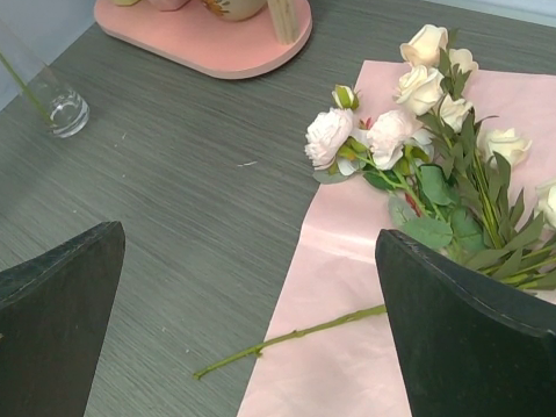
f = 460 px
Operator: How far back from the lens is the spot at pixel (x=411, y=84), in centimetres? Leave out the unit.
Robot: 40.0
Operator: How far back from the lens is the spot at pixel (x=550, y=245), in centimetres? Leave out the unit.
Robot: 36.8
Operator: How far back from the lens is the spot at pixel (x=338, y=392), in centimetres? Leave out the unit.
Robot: 38.6
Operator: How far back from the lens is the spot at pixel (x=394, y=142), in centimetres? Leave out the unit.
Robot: 44.1
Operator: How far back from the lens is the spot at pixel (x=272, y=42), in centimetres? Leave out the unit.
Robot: 57.4
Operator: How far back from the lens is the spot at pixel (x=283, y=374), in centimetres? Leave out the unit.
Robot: 40.3
